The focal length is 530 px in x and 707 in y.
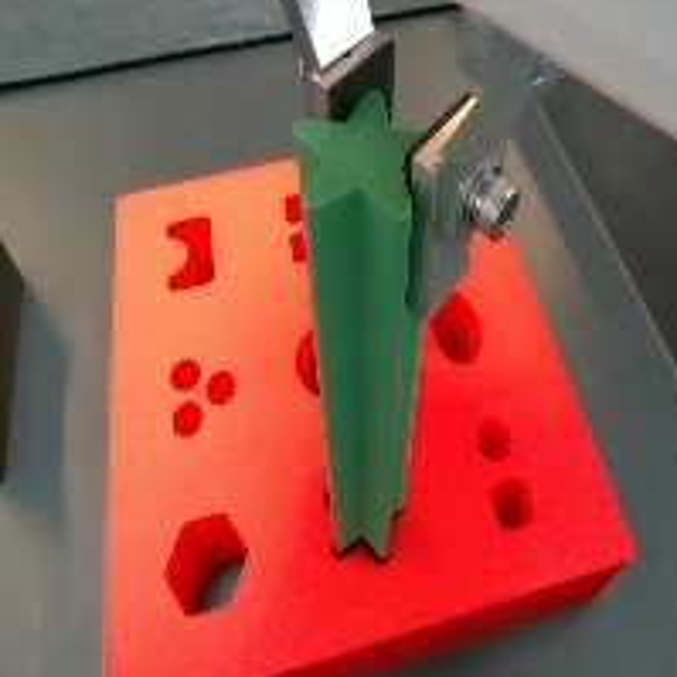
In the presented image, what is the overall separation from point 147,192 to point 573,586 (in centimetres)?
29.0

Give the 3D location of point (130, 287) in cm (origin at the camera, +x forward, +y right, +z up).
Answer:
(30.2, -11.5, 2.1)

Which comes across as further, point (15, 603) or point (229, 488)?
point (15, 603)

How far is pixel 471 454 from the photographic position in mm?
250

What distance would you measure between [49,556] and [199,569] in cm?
8.8

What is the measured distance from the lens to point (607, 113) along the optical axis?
14.61 inches

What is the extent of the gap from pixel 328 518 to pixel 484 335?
111 mm

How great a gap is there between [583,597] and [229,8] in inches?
17.55

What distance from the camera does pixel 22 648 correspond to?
26.6cm

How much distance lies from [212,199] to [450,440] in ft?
0.600

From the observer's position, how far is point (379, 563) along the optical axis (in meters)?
0.229

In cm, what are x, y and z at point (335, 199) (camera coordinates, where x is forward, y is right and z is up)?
(12.0, -0.1, 2.3)

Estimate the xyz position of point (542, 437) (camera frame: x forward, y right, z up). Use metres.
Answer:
(0.252, 0.099, -0.036)

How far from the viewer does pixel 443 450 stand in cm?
25.1

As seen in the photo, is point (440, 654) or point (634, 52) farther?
point (440, 654)

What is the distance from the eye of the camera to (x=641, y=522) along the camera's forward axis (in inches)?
11.01

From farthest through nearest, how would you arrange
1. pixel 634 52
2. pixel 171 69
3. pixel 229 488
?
pixel 171 69 → pixel 229 488 → pixel 634 52

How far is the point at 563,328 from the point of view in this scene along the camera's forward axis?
33.9cm

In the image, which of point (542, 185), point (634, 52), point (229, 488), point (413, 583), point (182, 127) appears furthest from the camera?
point (182, 127)

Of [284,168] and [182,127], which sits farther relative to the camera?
[182,127]

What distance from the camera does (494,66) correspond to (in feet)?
0.319

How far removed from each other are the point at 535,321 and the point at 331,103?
0.188 metres

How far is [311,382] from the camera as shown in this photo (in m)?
0.302
